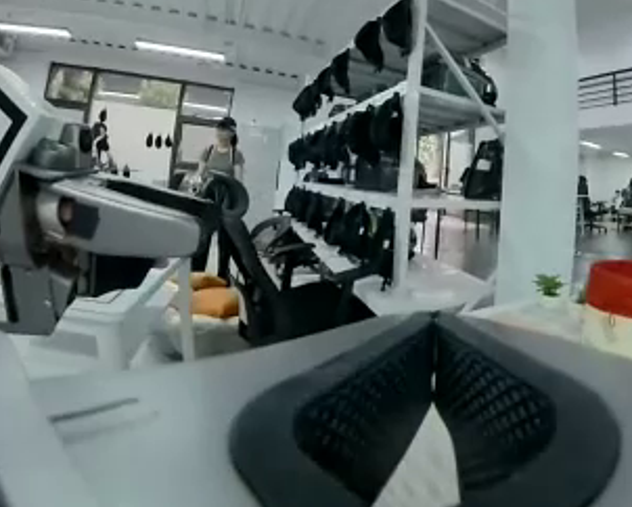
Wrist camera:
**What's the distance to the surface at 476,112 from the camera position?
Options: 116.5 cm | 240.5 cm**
116.5 cm

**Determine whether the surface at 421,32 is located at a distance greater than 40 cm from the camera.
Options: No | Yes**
Yes

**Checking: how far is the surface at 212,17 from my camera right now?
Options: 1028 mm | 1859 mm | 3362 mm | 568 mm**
3362 mm

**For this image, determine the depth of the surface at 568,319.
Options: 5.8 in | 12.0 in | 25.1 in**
25.1 in

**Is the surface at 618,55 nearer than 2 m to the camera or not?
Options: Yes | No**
No

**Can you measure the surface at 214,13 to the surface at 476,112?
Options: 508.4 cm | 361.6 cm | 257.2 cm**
361.6 cm

